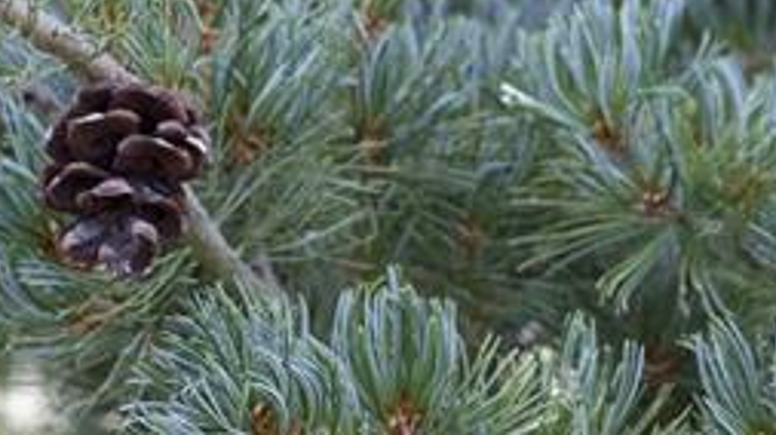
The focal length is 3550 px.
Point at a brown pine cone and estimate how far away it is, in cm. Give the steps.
Location: (124, 173)
Edge pixels: (96, 264), (145, 87)
Span in pixels = sqrt((145 - 96)^2 + (264 - 87)^2) = 184 px
Real span: about 5.8 cm
Distance from the camera = focal length * real span / span in pixels = 3550 * 5.8 / 184 = 111.9 cm
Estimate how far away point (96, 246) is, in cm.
111.3
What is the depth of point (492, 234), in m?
1.27
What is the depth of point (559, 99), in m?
1.20
